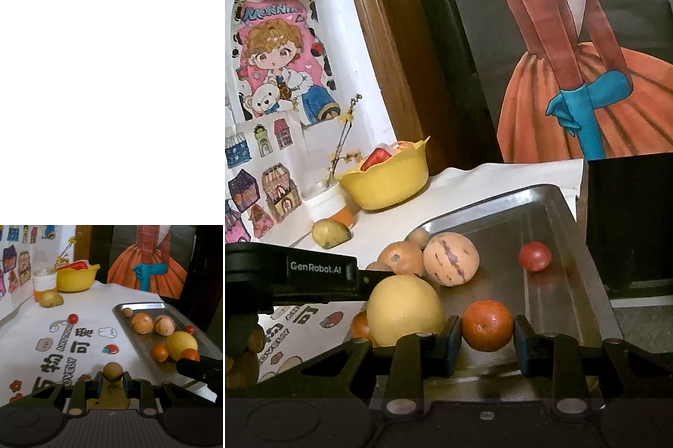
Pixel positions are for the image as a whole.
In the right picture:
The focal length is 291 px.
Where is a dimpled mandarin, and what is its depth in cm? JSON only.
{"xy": [487, 324], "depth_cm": 12.4}
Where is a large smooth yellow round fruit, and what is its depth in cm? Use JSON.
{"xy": [404, 309], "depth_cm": 16.8}
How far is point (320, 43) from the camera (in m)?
0.466
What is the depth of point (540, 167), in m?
0.518
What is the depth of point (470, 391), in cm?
15.3
